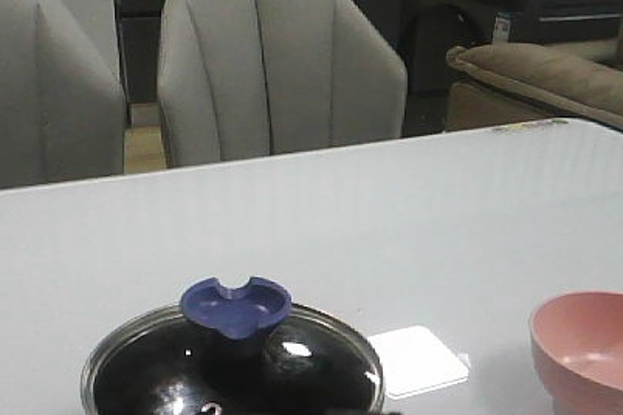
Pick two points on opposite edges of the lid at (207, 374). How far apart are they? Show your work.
Actual size ≈ 17.0 cm
Edges: (84, 373), (382, 376)
Size in pixels = √((382 − 84)² + (376 − 373)²) = 298 px
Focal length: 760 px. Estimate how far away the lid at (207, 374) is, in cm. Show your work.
Depth = focal length × actual size ÷ size in pixels = 760 × 17.0 ÷ 298 = 43.4 cm
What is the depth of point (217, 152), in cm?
137.7
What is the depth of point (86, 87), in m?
1.237
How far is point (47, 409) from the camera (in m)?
0.539
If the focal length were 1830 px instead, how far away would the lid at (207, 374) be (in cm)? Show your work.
Depth = focal length × actual size ÷ size in pixels = 1830 × 17.0 ÷ 298 = 104.4 cm
